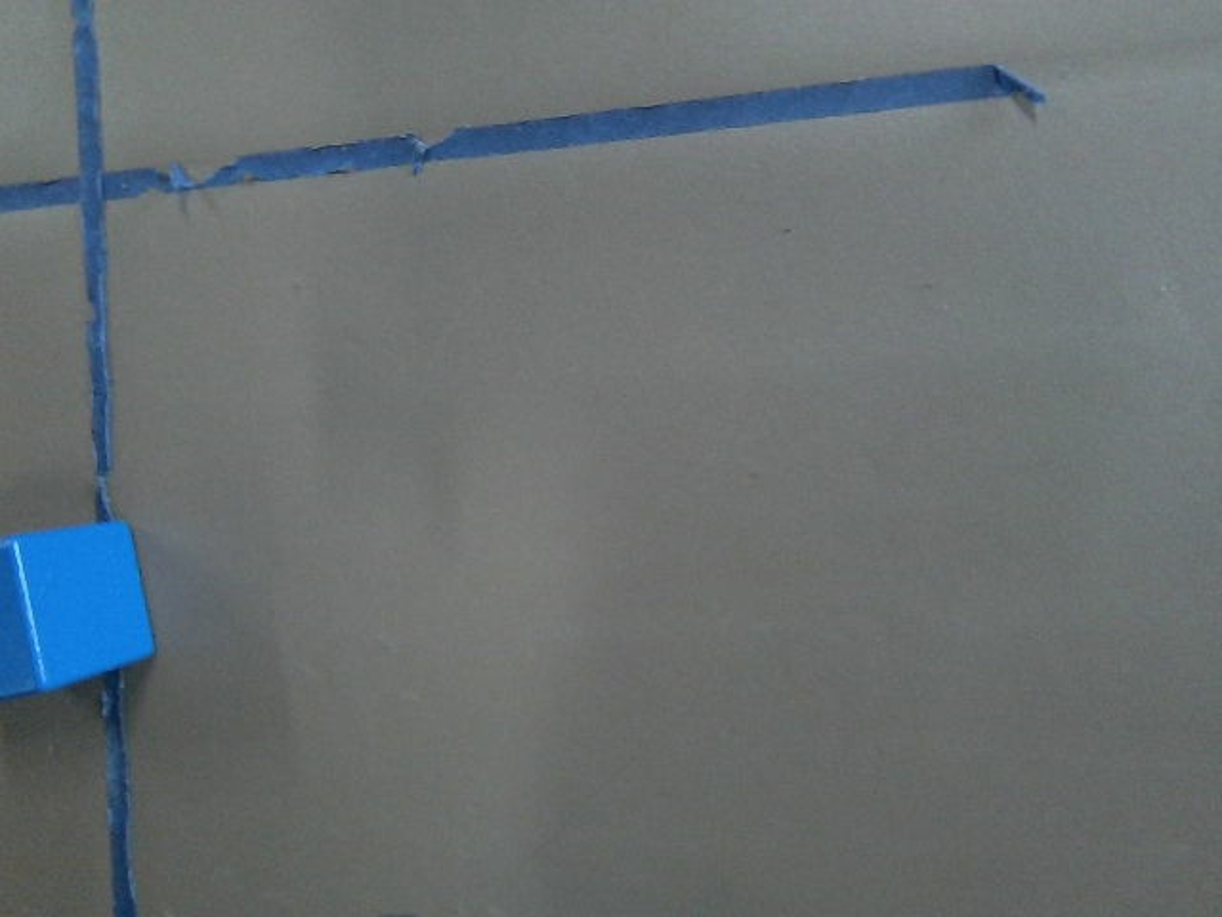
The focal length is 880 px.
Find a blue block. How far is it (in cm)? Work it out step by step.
Pixel: (73, 612)
Edge pixels: (57, 529), (78, 681)
Apparent size = sqrt((78 - 57)**2 + (681 - 529)**2) = 153 px
Real size ~ 4.9 cm
Depth = focal length * real size / apparent size = 880 * 4.9 / 153 = 28.2 cm
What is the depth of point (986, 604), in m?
0.261
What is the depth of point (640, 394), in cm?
28.0
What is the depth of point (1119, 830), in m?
0.256
